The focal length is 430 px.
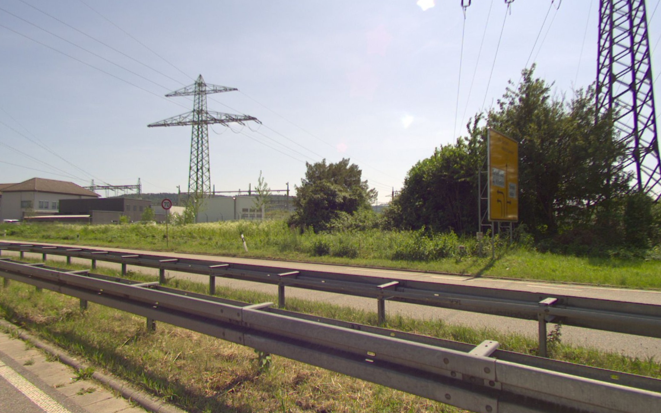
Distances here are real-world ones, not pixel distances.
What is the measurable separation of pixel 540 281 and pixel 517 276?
0.76 metres

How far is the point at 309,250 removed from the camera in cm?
2128

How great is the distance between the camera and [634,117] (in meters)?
28.2

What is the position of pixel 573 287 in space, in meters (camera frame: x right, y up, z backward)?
(6.84, -2.23, -12.41)

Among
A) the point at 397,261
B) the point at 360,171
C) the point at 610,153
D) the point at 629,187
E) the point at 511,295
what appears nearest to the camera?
the point at 511,295

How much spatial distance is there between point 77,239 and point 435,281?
3981 cm

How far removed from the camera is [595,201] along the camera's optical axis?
77.7 ft

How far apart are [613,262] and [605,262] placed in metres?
0.45

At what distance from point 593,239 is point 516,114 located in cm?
730

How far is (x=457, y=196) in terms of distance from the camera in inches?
1015

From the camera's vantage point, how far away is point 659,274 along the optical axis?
14.0m

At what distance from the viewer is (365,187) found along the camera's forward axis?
35671mm

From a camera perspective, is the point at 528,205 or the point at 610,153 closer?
the point at 610,153

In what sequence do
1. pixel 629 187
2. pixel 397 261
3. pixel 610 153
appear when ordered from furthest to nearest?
pixel 610 153 → pixel 629 187 → pixel 397 261

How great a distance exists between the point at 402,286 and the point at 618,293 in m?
5.56

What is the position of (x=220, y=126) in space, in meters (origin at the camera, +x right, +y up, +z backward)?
(-17.04, 12.02, -66.04)

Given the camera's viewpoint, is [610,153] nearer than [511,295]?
No

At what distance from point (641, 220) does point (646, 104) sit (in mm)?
10713

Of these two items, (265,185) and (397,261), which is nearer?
(397,261)

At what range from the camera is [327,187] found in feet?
101

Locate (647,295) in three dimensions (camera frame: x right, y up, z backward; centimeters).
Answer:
(777, -213, -1090)

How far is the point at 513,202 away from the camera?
60.2 ft

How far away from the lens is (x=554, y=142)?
22.2 metres
